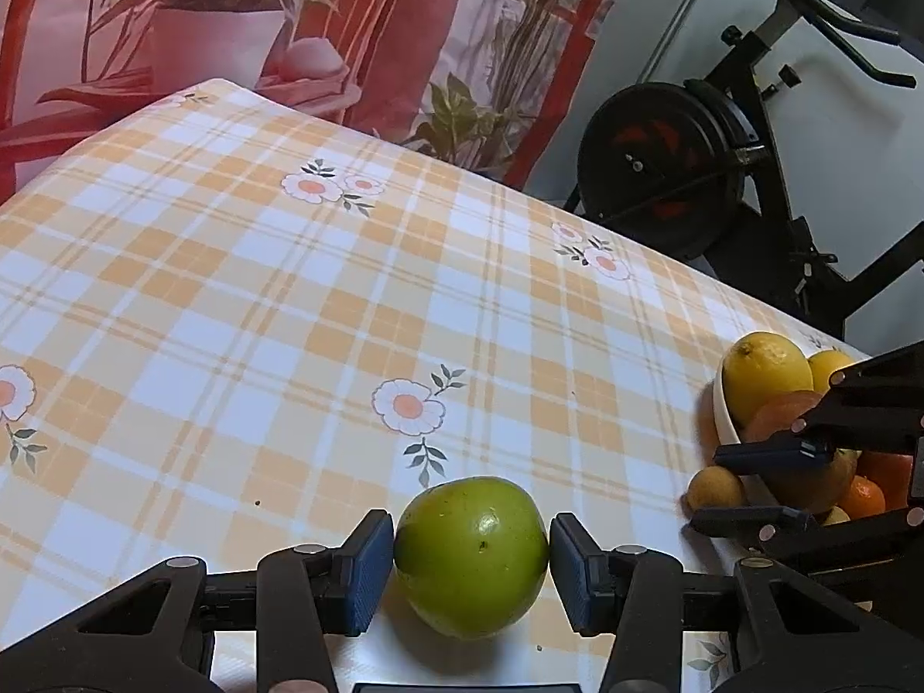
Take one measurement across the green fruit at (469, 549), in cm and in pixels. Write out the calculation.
Real size ≈ 4.2 cm
Edge pixels: (449, 482), (495, 632)
Apparent size = √((495 - 449)² + (632 - 482)²) = 157 px
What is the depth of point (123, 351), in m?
0.20
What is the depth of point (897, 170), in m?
1.07
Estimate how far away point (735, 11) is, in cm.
124.6
